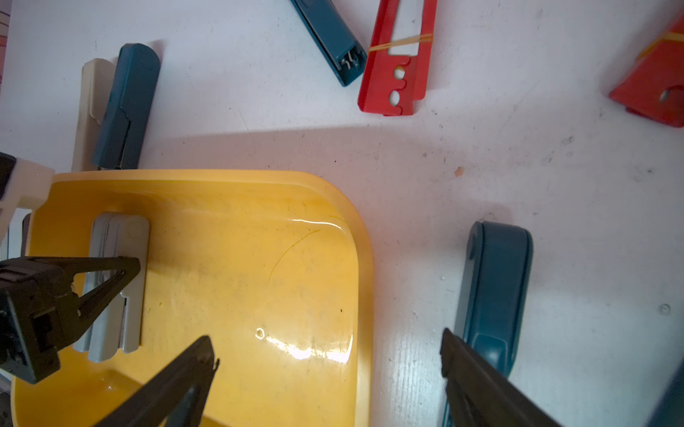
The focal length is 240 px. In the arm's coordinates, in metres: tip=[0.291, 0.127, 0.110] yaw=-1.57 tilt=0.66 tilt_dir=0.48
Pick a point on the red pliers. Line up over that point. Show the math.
Red pliers: pixel (396, 66)
Going straight down, the gripper lands at: (377, 297)
Error right in the image ≈ 0.019 m
Error up in the image ≈ 0.168 m
Image right, in the arm's axes = (cos(yaw), sin(yaw)) = (cos(-1.57), sin(-1.57)) = (0.001, -1.000)
Image up, in the arm's axes = (-sin(yaw), cos(yaw)) = (1.000, 0.001)
Move = error right × image right + error up × image up = 0.019 × (0.001, -1.000) + 0.168 × (1.000, 0.001) = (0.168, -0.019) m
Goal = tip + move = (0.291, 0.127) + (0.168, -0.019) = (0.459, 0.108) m
Length of the move = √(0.168² + (-0.019)²) = 0.169 m
Lined up already (within 0.02 m)? 0.169 ≥ 0.02, so no
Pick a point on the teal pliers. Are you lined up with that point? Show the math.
Teal pliers: pixel (496, 277)
Going straight down, the gripper lands at: (377, 297)
Error right in the image ≈ 0.073 m
Error up in the image ≈ 0.021 m
Image right, in the arm's axes = (cos(yaw), sin(yaw)) = (cos(-1.57), sin(-1.57)) = (0.001, -1.000)
Image up, in the arm's axes = (-sin(yaw), cos(yaw)) = (1.000, 0.001)
Move = error right × image right + error up × image up = 0.073 × (0.001, -1.000) + 0.021 × (1.000, 0.001) = (0.021, -0.073) m
Goal = tip + move = (0.291, 0.127) + (0.021, -0.073) = (0.312, 0.054) m
Length of the move = √(0.021² + (-0.073)²) = 0.076 m
Lined up (within 0.02 m)? 0.076 ≥ 0.02, so no
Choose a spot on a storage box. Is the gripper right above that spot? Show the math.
Storage box: pixel (258, 259)
Going straight down, the gripper lands at: (377, 297)
Error right in the image ≈ -0.112 m
Error up in the image ≈ 0.024 m
Image right, in the arm's axes = (cos(yaw), sin(yaw)) = (cos(-1.57), sin(-1.57)) = (0.001, -1.000)
Image up, in the arm's axes = (-sin(yaw), cos(yaw)) = (1.000, 0.001)
Move = error right × image right + error up × image up = -0.112 × (0.001, -1.000) + 0.024 × (1.000, 0.001) = (0.024, 0.112) m
Goal = tip + move = (0.291, 0.127) + (0.024, 0.112) = (0.315, 0.239) m
Length of the move = √(0.024² + 0.112²) = 0.115 m
Lined up (within 0.02 m)? 0.115 ≥ 0.02, so no
